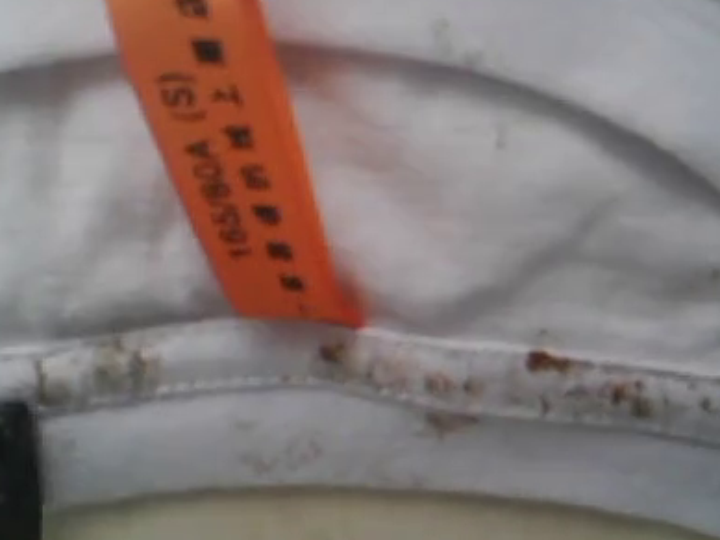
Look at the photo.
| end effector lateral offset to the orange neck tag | Left: 2.0 centimeters. |
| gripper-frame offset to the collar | Right: 0.1 centimeters, up: 1.1 centimeters, back: 0.1 centimeters. |
